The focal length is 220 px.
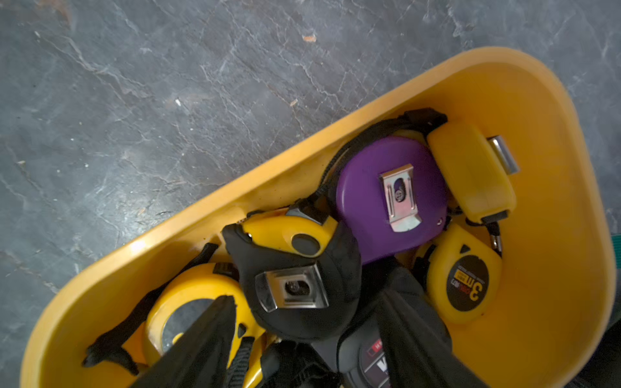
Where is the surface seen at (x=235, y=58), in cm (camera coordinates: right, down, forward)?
(-4.5, -7.8, 13.9)

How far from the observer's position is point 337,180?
0.408 ft

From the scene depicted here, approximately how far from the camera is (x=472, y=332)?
14.3cm

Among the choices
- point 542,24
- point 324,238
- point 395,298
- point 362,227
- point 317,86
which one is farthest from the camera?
point 542,24

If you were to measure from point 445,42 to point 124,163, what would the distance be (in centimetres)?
23.4

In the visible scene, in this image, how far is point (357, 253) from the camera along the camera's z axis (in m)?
0.111

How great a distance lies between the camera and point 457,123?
11.3 cm

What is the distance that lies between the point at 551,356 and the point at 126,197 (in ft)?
0.841

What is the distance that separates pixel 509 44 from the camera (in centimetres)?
17.1

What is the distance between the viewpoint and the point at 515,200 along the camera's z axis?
10.3cm

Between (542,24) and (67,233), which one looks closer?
(67,233)

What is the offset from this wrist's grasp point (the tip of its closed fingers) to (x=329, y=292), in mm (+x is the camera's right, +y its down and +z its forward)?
(11, -4, 11)

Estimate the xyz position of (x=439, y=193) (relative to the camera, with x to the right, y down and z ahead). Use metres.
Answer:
(0.079, 0.003, 0.129)

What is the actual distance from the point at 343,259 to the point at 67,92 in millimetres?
178

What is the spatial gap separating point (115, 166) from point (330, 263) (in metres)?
0.139

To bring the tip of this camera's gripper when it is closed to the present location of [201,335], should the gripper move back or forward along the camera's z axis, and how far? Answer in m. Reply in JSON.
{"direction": "back", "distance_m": 0.031}

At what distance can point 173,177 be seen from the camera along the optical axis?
0.138 m

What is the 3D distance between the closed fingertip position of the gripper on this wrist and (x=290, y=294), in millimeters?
15

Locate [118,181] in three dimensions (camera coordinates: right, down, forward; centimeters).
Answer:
(-11.5, -0.4, 13.3)

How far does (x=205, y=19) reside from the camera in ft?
0.440

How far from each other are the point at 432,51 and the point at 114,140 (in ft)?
0.728

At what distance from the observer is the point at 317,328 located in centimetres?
11.0

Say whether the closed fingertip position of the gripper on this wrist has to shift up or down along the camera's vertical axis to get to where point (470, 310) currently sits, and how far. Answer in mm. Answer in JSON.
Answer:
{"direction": "down", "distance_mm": 24}

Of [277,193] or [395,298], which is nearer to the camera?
[395,298]

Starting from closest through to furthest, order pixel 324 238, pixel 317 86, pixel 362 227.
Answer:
1. pixel 324 238
2. pixel 362 227
3. pixel 317 86

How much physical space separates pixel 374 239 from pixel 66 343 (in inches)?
5.65

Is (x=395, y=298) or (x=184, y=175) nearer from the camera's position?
(x=395, y=298)
